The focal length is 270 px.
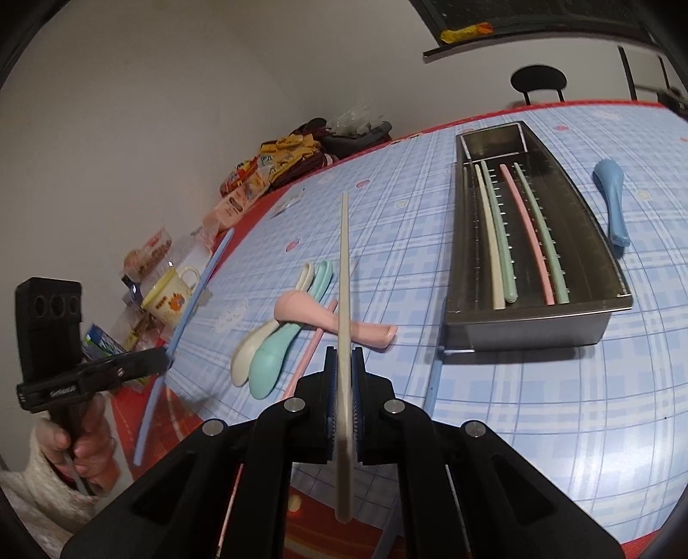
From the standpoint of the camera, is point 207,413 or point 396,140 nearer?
point 207,413

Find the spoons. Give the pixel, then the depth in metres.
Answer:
(274, 340), 0.220 metres

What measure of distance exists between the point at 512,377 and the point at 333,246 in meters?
0.248

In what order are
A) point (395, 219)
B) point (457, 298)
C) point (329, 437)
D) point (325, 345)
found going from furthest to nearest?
1. point (395, 219)
2. point (325, 345)
3. point (457, 298)
4. point (329, 437)

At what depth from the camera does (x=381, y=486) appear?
10.9 cm

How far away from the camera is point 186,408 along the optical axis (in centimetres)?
24.6

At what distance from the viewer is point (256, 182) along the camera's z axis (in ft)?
2.811

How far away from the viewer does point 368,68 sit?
0.933 m

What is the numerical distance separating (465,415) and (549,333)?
0.060 meters

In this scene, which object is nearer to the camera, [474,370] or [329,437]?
[329,437]

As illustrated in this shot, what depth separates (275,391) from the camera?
199mm

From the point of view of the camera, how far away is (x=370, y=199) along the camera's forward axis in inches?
14.28

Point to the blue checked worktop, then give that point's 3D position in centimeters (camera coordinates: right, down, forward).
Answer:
(537, 408), at (9.7, 6.1, 9.4)

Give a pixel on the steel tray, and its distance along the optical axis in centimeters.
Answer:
[529,332], 10.5 centimeters

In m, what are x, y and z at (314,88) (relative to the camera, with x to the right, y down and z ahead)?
(-0.147, -1.022, 1.091)

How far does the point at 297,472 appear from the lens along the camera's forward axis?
0.137 metres

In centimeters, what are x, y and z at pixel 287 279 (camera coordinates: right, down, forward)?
(-6.8, -0.7, 32.3)

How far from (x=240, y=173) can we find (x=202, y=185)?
0.573 ft

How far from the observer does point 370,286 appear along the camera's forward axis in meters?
0.230

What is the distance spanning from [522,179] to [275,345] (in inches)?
11.22

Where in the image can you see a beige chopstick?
(345, 276)
